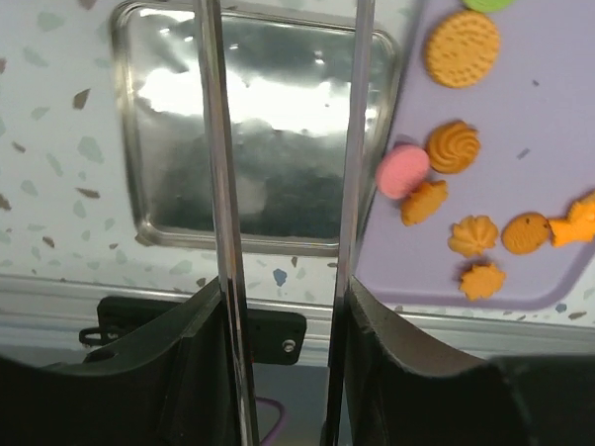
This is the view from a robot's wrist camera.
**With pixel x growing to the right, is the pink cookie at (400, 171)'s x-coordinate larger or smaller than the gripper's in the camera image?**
larger

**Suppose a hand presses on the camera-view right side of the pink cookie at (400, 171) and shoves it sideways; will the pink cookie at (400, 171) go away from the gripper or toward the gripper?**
toward the gripper

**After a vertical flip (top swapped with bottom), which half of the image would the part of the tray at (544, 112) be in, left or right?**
right

